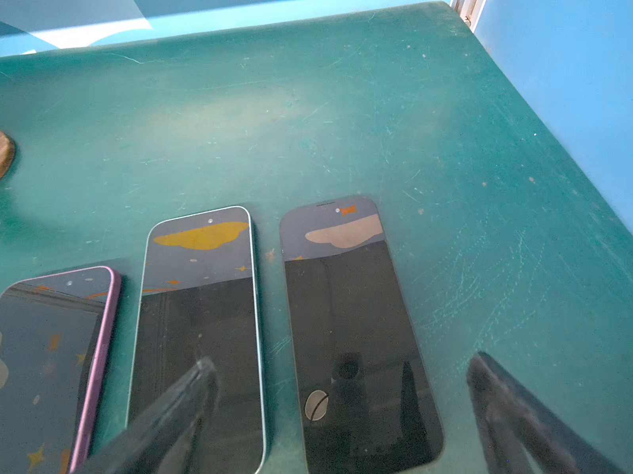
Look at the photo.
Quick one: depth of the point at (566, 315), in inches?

6.1 inches

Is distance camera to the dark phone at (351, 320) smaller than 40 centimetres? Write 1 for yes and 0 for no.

1

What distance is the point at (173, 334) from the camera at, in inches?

6.7 inches

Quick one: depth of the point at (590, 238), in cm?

17.3 centimetres

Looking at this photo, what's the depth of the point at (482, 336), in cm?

15.6 centimetres

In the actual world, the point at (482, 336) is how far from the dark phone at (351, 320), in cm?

7.9 centimetres

